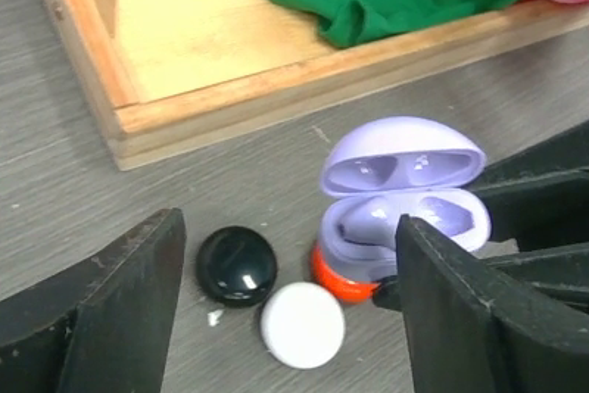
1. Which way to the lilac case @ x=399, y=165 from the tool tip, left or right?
right
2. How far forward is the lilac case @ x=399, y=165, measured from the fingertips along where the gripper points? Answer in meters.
approximately 0.018 meters
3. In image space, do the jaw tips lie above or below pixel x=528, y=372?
above
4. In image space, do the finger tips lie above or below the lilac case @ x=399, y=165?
below
